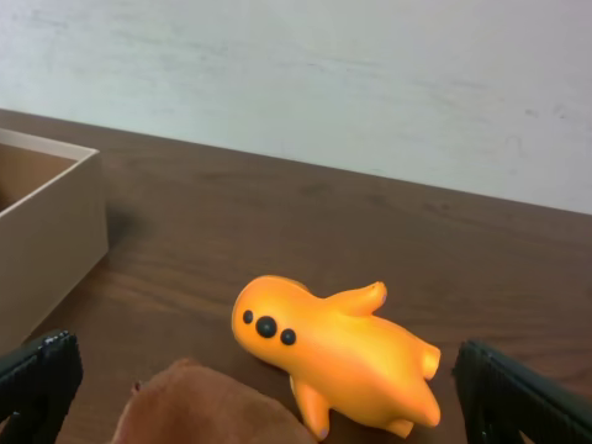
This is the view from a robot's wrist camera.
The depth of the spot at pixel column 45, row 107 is 60.0 centimeters.
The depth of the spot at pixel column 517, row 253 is 50.0 centimeters.
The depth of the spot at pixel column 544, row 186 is 61.8 centimeters.
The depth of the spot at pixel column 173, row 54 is 54.7 centimeters.
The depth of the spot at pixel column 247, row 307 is 26.8 centimeters.
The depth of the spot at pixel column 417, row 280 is 41.8 centimeters.
